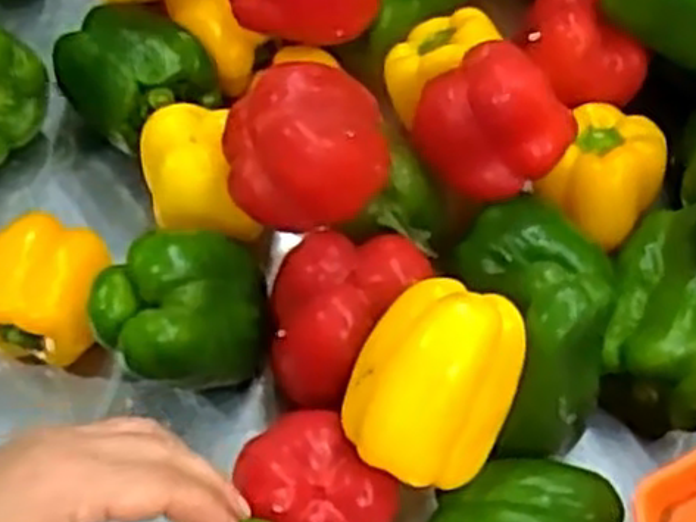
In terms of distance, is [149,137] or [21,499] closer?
[21,499]

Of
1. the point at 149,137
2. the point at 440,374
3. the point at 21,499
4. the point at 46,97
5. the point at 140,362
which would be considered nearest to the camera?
the point at 21,499

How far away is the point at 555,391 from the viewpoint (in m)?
0.517

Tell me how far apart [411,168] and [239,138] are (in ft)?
0.338

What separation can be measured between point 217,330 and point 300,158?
0.105 m

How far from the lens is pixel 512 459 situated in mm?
519

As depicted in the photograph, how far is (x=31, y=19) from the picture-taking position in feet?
2.476

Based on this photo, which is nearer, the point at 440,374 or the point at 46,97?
the point at 440,374

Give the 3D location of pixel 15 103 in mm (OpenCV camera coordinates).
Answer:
(-210, -100, 654)

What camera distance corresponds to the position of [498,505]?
1.634ft

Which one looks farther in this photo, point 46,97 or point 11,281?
point 46,97

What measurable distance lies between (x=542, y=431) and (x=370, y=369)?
0.102 m

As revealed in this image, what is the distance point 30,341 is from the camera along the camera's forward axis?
58.1cm

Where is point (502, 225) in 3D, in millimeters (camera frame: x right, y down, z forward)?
(89, -20, 586)

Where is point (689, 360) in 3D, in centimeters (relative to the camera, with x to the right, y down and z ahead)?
(18.1, 5.3, 53.5)

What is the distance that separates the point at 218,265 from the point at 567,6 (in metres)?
0.281

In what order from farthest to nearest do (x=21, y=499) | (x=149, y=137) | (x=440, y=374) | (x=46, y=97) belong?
(x=46, y=97)
(x=149, y=137)
(x=440, y=374)
(x=21, y=499)

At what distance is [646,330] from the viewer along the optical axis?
21.81 inches

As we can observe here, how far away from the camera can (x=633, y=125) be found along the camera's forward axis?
62.8 centimetres

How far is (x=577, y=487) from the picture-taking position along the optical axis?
0.508 meters

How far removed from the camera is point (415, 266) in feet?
1.803

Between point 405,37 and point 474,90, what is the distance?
0.131 metres

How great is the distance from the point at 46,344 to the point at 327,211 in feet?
0.575
